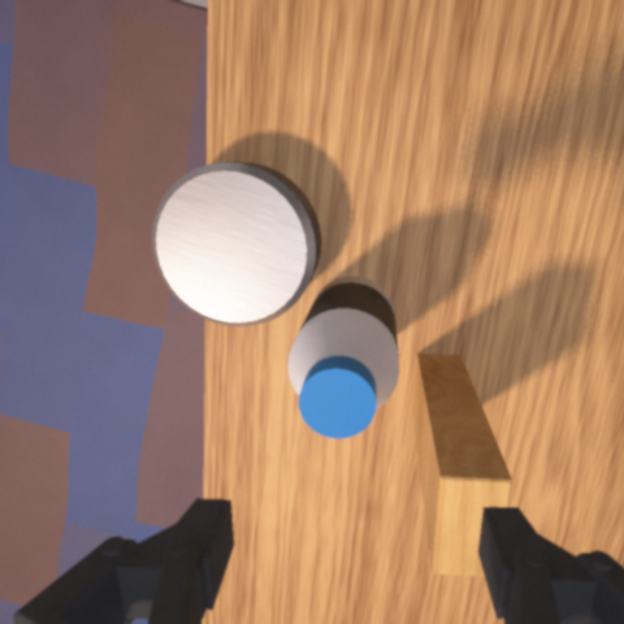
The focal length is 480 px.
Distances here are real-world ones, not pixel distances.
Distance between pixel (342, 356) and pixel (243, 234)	9.1 centimetres
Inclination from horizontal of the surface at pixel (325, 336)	61 deg
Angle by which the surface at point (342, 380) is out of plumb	90 deg
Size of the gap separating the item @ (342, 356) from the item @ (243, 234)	0.8 centimetres
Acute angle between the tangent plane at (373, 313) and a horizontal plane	90 deg
